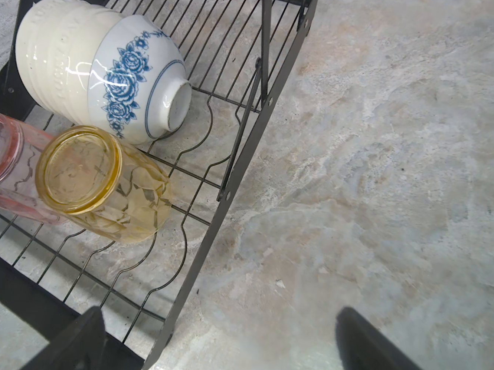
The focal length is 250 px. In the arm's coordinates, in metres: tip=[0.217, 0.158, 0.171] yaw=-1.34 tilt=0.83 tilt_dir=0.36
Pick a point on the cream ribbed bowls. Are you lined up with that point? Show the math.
Cream ribbed bowls: pixel (58, 52)
Spot straight below the gripper: (241, 293)
Offset right in the image ≈ -0.137 m
Offset up in the image ≈ 0.179 m
Image right, in the arm's axes = (cos(yaw), sin(yaw)) = (cos(-1.34), sin(-1.34)) = (0.229, -0.973)
Image up, in the arm's axes = (-sin(yaw), cos(yaw)) = (0.973, 0.229)
Move = offset right × image right + offset up × image up = -0.137 × (0.229, -0.973) + 0.179 × (0.973, 0.229) = (0.143, 0.174) m
New position = tip + move = (0.217, 0.158) + (0.143, 0.174) = (0.360, 0.332) m
Distance to move = √(0.143² + 0.174²) = 0.225 m
Lined up (within 0.02 m)? 0.225 ≥ 0.02, so no
